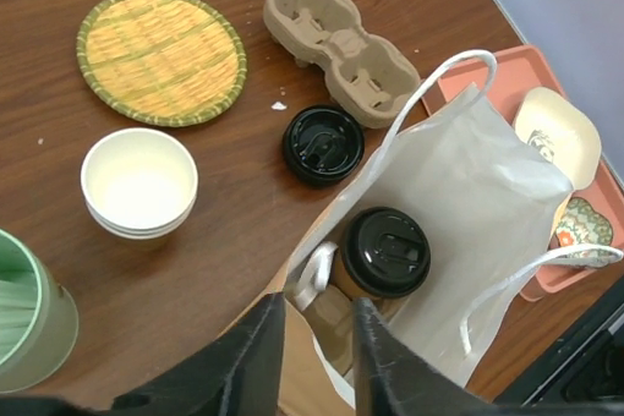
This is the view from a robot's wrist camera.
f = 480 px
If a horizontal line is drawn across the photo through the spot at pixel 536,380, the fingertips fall above it.
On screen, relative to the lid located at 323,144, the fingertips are lower.
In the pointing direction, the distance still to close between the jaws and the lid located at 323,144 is 35.5 centimetres.
